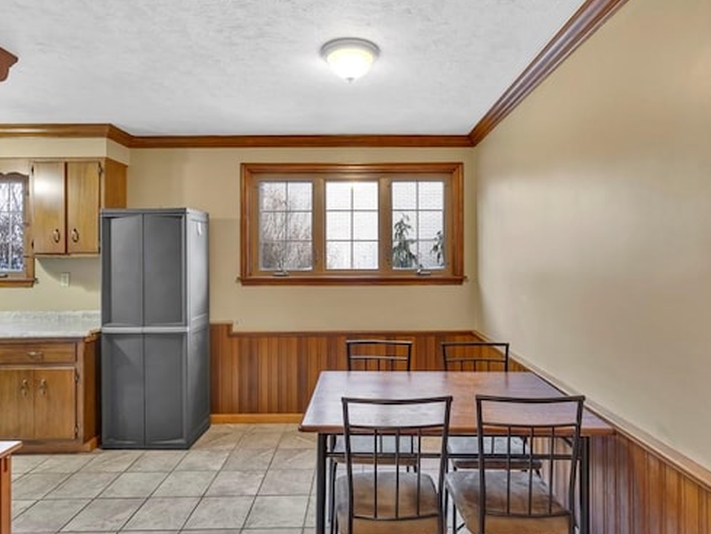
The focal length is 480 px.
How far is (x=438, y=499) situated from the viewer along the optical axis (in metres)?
1.95

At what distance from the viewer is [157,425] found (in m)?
3.84

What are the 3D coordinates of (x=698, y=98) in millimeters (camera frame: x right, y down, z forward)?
(1067, -526, 1457)

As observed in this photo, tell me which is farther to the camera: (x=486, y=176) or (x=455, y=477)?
(x=486, y=176)

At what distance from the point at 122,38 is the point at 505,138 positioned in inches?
99.5

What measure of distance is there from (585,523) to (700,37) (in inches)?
73.1

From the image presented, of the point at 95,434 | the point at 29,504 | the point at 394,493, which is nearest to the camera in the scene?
the point at 394,493

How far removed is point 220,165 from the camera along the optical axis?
4416mm

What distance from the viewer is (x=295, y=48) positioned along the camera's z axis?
2517mm

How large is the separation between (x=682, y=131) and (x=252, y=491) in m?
3.00

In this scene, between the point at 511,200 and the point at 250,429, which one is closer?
the point at 511,200

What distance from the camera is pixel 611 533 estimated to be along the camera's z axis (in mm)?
2032

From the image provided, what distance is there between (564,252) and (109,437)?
12.0 feet

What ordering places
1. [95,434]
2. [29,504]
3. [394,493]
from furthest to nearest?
[95,434]
[29,504]
[394,493]

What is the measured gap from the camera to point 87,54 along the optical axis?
2.61m

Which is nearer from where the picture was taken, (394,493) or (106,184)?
(394,493)

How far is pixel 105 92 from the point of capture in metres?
3.21

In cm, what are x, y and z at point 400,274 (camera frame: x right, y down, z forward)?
(42, 6, 444)

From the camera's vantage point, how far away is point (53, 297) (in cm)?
422

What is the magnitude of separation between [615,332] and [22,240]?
454 cm

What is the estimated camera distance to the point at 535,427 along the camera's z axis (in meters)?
1.87

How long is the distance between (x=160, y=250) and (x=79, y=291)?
1.04 metres

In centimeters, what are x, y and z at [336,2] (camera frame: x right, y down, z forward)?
(-8, -115, 205)
